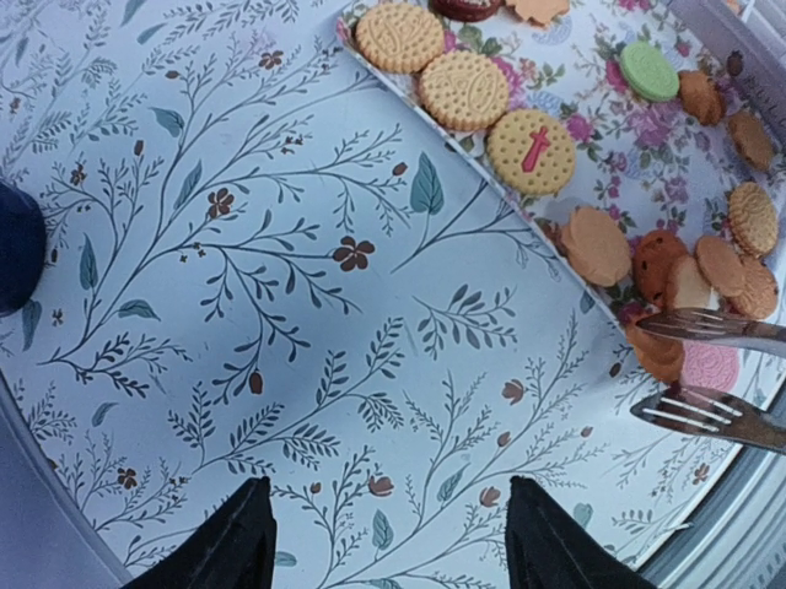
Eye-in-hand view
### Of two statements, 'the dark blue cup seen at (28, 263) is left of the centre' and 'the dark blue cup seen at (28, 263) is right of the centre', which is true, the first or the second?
the first

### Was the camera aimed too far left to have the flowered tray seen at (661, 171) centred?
yes

